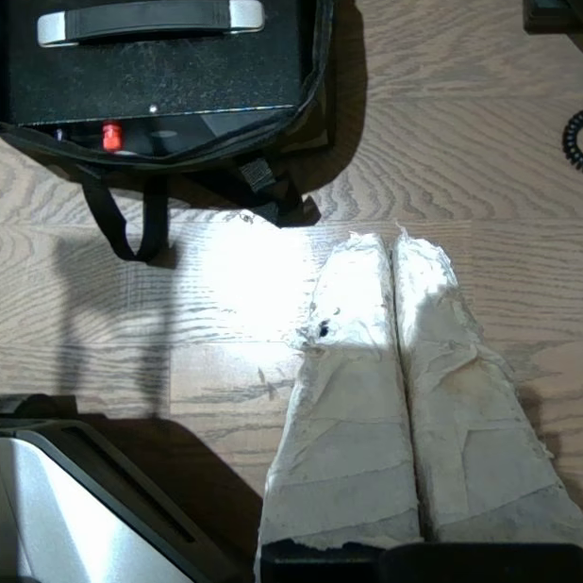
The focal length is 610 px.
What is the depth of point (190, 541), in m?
0.449
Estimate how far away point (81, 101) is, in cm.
53.3
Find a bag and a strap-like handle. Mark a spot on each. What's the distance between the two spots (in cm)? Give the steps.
Bag: pixel (150, 48), depth: about 53.3 cm
Strap-like handle: pixel (201, 17), depth: about 52.2 cm
Gap across the image: about 5.2 cm
Depth gap = 53.3 - 52.2 = 1.1 cm
Straight-line distance = sqrt(gap across the image^2 + depth gap^2) = sqrt(5.2^2 + 1.1^2) = 5.3 cm
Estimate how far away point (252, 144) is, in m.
0.519
